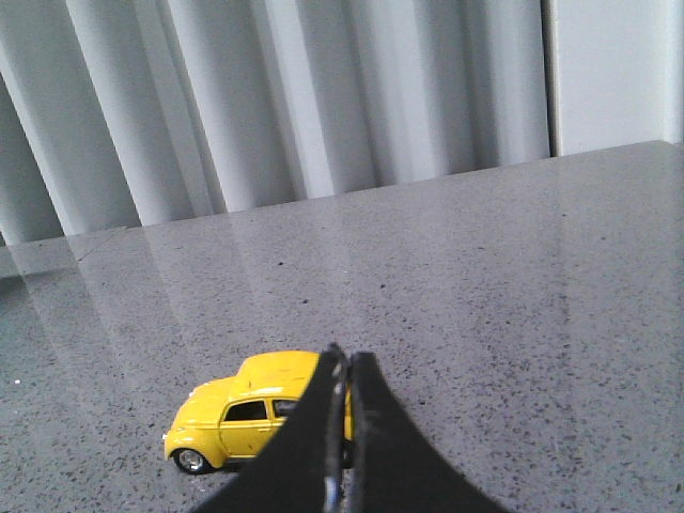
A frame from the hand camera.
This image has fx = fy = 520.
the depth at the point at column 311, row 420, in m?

Roughly 0.084 m.

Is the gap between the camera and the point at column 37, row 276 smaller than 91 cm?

Yes.

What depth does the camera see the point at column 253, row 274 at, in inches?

Roughly 18.3 in.

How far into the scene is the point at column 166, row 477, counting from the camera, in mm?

Roughly 249 mm.

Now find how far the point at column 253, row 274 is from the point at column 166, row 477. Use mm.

Roughly 232 mm.

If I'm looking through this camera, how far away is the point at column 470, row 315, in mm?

Roughly 328 mm.

